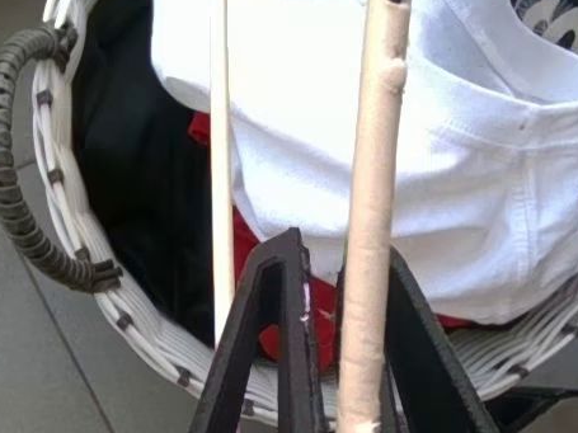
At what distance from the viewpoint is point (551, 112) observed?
1.217 feet

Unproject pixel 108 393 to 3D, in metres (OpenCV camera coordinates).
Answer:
(-0.159, 0.154, 0.712)

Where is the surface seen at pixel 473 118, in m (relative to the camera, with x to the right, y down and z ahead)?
(0.077, -0.041, 0.363)

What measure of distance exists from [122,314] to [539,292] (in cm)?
21.0

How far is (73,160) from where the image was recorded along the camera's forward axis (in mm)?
434

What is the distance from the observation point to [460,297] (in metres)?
0.413

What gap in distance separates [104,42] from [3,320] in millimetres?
325

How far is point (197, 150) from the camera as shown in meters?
0.450

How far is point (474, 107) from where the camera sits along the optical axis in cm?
36.3

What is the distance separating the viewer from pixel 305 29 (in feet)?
1.213

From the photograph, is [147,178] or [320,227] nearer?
[320,227]

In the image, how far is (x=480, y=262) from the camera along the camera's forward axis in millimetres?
402

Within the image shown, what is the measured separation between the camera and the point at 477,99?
363 mm

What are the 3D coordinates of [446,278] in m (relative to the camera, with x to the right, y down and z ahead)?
(0.075, 0.030, 0.408)

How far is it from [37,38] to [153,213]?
0.420 feet

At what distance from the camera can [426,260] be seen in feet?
1.315

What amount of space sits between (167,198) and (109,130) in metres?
0.049

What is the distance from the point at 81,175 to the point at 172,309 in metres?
0.090

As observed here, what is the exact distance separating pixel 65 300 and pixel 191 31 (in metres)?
0.385
